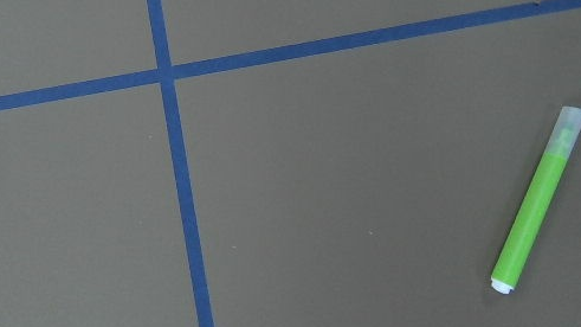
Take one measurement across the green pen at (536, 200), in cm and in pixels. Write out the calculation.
True size ≈ 13.4 cm
Endpoints: (499, 290), (575, 108)
Apparent size = √((575 − 499)² + (290 − 108)²) = 197 px
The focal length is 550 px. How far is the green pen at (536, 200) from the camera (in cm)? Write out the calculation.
Distance from the camera = focal length × true size ÷ apparent size = 550 × 13.4 ÷ 197 = 37.4 cm
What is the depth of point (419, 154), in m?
0.39
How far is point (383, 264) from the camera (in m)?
0.38
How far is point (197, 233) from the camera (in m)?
0.38
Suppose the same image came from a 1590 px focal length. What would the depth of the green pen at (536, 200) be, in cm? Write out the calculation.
Distance from the camera = focal length × true size ÷ apparent size = 1590 × 13.4 ÷ 197 = 108.2 cm
